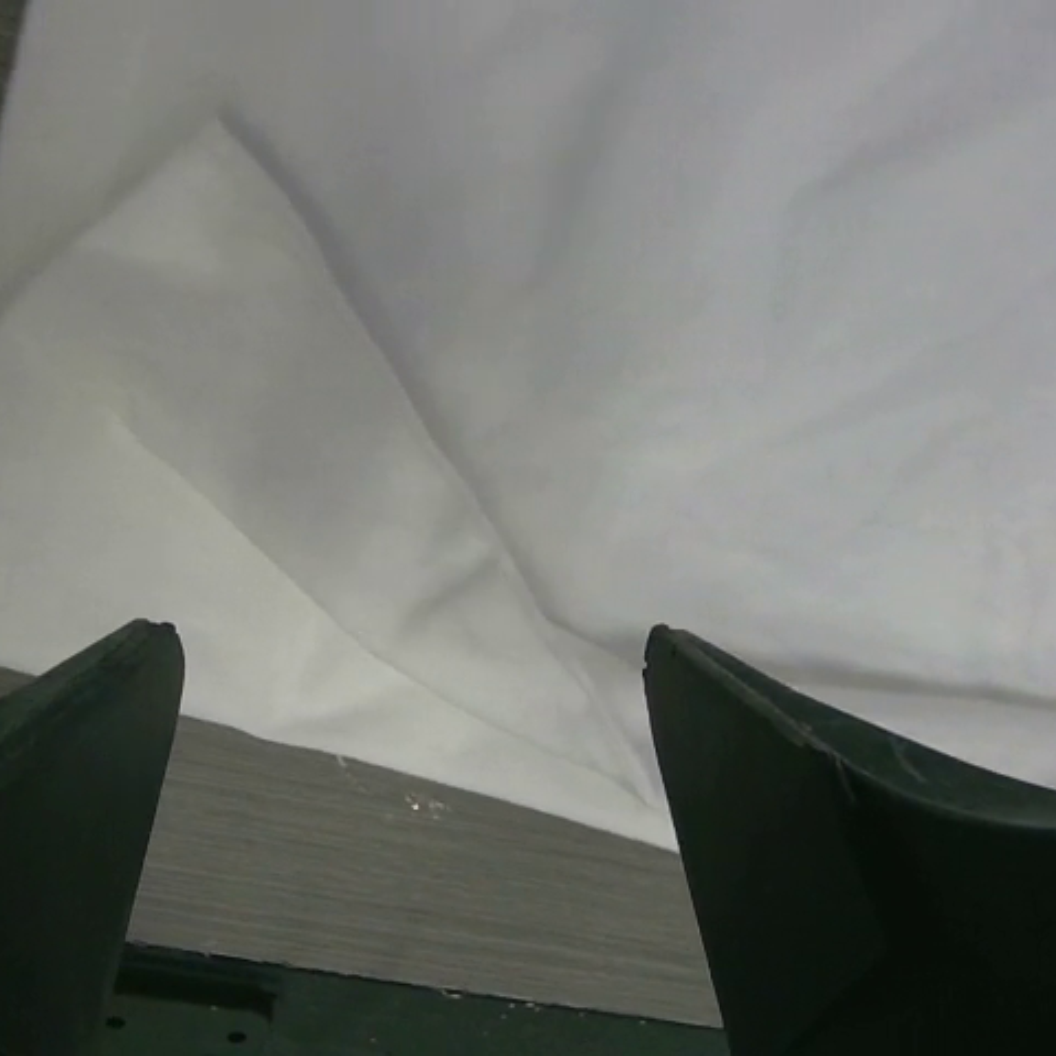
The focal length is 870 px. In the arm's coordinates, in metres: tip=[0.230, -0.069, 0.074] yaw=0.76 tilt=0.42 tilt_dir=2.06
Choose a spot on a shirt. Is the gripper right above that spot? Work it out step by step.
Shirt: at (454, 397)
Going straight down, the gripper lands at: (384, 497)
Gap right in the image: about 0.015 m
Gap up in the image: about 0.023 m
Image right, in the arm's axes = (cos(yaw), sin(yaw)) = (cos(0.76), sin(0.76)) = (0.725, 0.689)
Image up, in the arm's axes = (-sin(yaw), cos(yaw)) = (-0.689, 0.725)
Move = gap right * image right + gap up * image up = 0.015 * (0.725, 0.689) + 0.023 * (-0.689, 0.725) = (-0.005, 0.027) m
Goal = tip + move = (0.230, -0.069) + (-0.005, 0.027) = (0.225, -0.042) m
Distance to move = sqrt((-0.005)^2 + 0.027^2) = 0.027 m
Lined up (within 0.02 m)? 0.027 >= 0.02, so no
